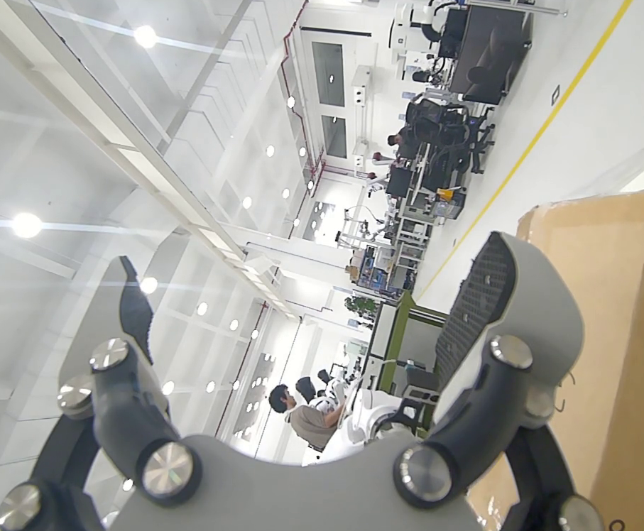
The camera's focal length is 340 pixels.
Between the surface at (301,128) and the surface at (64,505), which is further from where the shot was taken?
=> surface at (301,128)
So how far away from us is the surface at (442,130) in this picture? Answer in m. Leave out the unit.
=> 4.43
Any idea how far the surface at (109,298) is from the surface at (252,346)? Answer in m. Leave out the unit.
=> 7.47
Where along the depth axis is the surface at (109,298), counting from the camera? Answer in m. Leave out the unit.
=> 0.10
depth from camera for the surface at (612,14)
Answer in m. Leave out the unit.
=> 1.83
